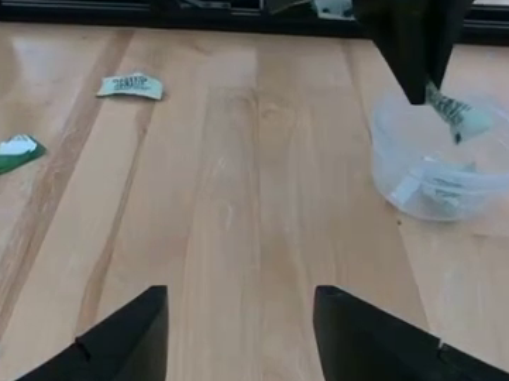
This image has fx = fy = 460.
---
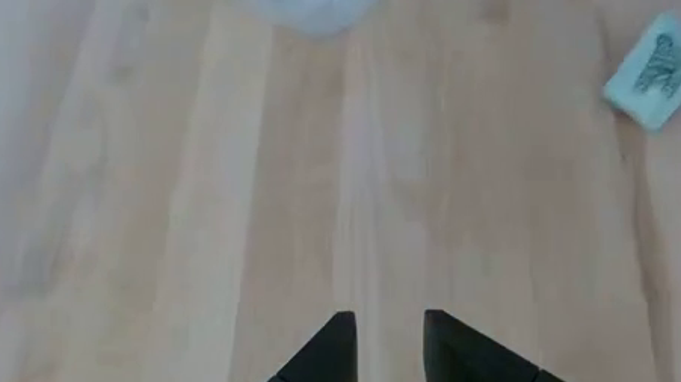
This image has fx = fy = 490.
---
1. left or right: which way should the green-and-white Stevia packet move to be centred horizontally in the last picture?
Left.
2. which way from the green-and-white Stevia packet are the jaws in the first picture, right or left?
Right.
